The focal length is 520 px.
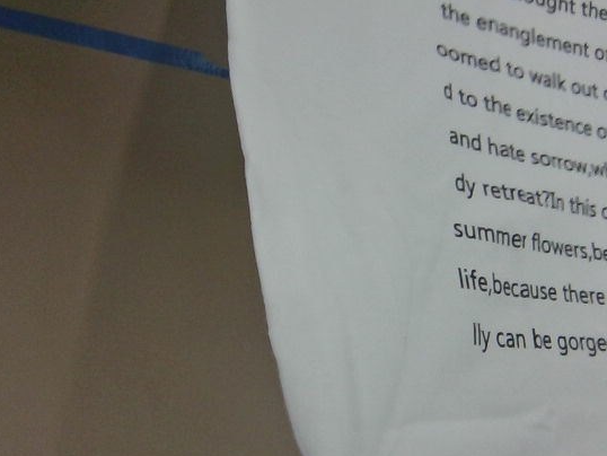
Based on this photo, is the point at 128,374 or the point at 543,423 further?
the point at 128,374

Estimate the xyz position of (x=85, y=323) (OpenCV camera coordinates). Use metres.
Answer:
(-0.099, 0.043, 0.237)

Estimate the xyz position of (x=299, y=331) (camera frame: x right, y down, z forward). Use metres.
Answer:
(-0.001, 0.034, 0.174)

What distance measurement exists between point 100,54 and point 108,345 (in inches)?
5.38

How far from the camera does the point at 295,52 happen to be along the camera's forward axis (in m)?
0.210

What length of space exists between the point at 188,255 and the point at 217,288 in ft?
0.069

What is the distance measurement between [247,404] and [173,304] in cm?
6.1

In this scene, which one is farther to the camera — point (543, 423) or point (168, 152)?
point (168, 152)

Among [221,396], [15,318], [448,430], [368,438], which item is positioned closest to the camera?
[368,438]

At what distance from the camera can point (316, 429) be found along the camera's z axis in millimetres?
164

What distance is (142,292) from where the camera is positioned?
0.805ft

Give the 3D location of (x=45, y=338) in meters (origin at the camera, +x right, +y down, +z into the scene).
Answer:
(-0.114, 0.049, 0.232)

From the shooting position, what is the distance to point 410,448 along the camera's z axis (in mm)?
200

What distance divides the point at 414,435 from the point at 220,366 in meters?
0.098

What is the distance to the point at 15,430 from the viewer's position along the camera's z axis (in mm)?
224

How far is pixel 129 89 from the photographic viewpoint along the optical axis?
252 millimetres

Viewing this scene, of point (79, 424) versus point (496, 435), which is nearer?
point (496, 435)

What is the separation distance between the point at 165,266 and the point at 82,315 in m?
0.042

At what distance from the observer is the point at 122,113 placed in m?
0.250

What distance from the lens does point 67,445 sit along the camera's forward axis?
0.230 metres

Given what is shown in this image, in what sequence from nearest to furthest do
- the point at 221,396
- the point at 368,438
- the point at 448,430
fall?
1. the point at 368,438
2. the point at 448,430
3. the point at 221,396

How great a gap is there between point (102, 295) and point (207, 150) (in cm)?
8.5

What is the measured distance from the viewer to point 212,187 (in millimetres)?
259
